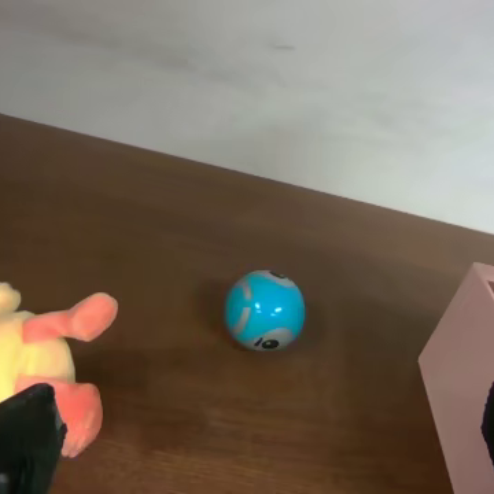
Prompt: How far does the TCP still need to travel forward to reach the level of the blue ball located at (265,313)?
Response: 18.8 centimetres

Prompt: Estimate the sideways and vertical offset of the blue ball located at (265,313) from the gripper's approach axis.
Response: left 0.8 centimetres, down 10.5 centimetres

